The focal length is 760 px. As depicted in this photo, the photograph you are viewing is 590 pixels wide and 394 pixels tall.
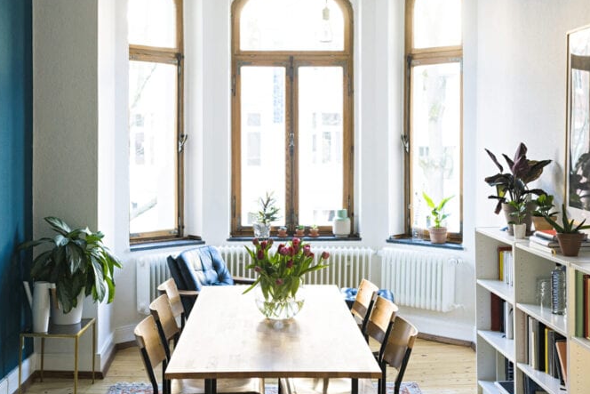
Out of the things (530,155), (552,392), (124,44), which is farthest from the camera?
(124,44)

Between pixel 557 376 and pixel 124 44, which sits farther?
pixel 124 44

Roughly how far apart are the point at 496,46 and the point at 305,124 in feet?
6.99

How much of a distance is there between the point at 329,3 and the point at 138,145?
225 centimetres

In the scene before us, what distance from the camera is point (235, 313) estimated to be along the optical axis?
440cm

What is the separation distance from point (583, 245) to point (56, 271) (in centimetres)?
333

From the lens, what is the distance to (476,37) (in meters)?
6.37

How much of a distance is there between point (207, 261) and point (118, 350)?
1.16m

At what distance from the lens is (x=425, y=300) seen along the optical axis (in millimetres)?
6743

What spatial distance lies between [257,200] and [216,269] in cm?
125

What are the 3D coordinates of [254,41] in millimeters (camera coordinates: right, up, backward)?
(-386, 1488, -7273)

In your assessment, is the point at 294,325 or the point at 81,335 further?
the point at 81,335

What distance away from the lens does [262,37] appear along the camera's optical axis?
7277mm

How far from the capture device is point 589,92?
13.7 ft

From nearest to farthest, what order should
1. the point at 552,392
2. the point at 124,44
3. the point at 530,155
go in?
the point at 552,392, the point at 530,155, the point at 124,44

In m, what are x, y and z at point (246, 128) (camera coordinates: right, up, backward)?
(-0.46, 0.66, -7.31)

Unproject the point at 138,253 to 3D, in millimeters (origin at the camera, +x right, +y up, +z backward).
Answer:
(-1348, -487, -6641)

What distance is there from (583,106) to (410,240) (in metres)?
2.94

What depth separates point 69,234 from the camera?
534 cm

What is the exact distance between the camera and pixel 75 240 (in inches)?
210

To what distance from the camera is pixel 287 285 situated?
407 centimetres

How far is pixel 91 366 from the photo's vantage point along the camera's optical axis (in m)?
5.83
